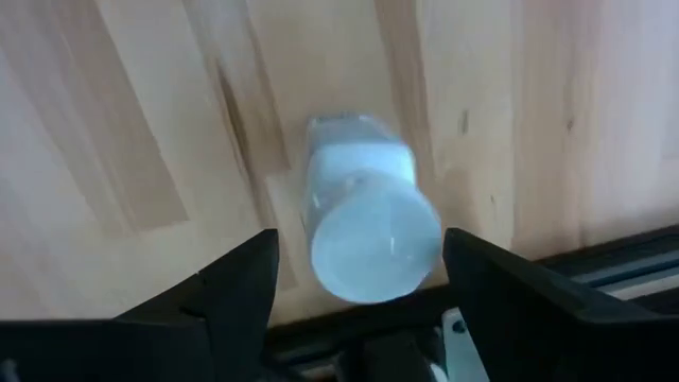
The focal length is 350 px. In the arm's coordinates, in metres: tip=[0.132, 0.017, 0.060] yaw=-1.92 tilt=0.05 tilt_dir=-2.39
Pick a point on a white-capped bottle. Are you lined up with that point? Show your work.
White-capped bottle: at (370, 239)
Spot straight below the gripper: (370, 251)
Offset right in the picture ≈ -0.002 m
Offset up in the picture ≈ 0.012 m
Picture right, in the arm's axes = (cos(yaw), sin(yaw)) = (cos(-1.92), sin(-1.92)) = (-0.342, -0.940)
Picture up, in the arm's axes = (-sin(yaw), cos(yaw)) = (0.940, -0.342)
Move = offset right · picture right + offset up · picture up = -0.002 · (-0.342, -0.940) + 0.012 · (0.940, -0.342) = (0.012, -0.002) m
Target = tip + move = (0.132, 0.017) + (0.012, -0.002) = (0.144, 0.015) m
Length of the move = √(0.012² + (-0.002)²) = 0.012 m
Lined up (within 0.02 m)? 0.012 < 0.02, so yes
